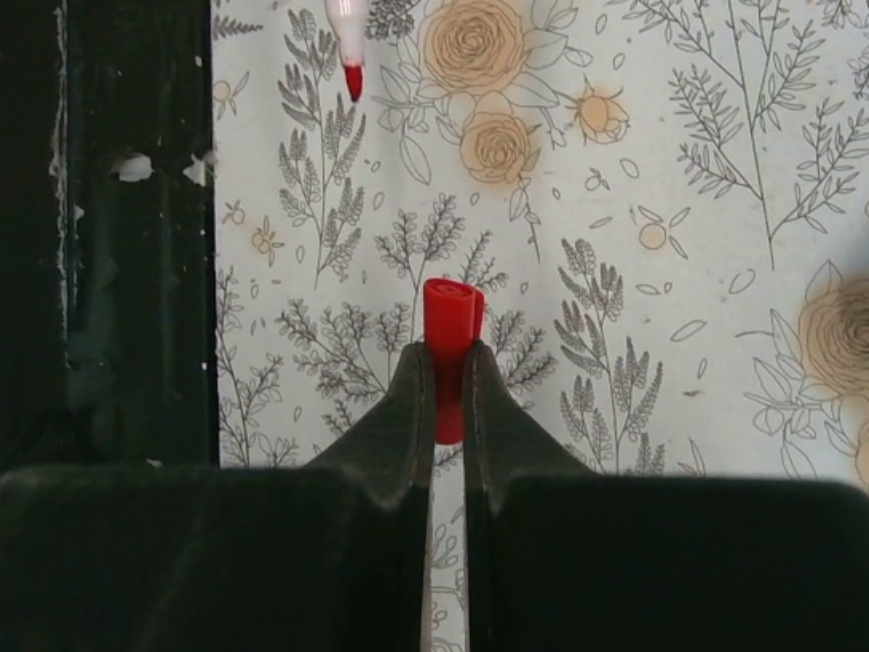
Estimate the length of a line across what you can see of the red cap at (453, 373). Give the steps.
Actual size ~ 4.1 cm
Edges: (453, 280), (453, 445)
Size in pixels = 445 - 280 = 165 px
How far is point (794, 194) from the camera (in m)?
0.213
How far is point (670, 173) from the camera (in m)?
0.220
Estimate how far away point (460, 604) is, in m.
0.223
